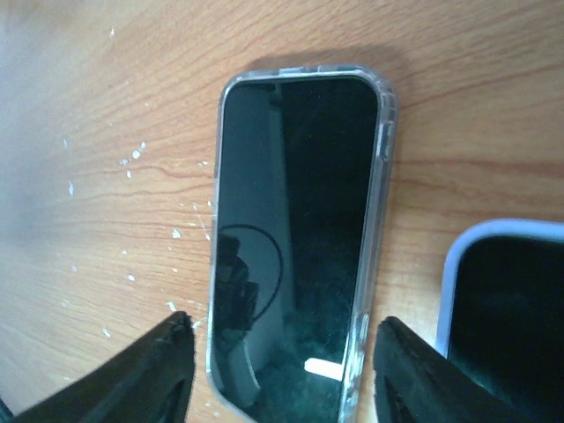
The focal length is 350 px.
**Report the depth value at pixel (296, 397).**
~13.7cm

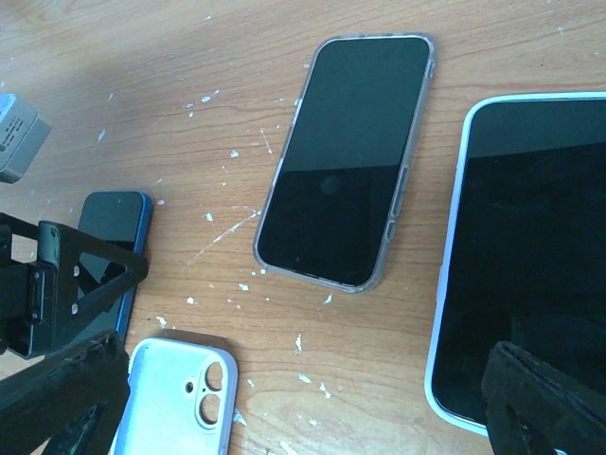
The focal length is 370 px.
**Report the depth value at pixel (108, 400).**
~8.6cm

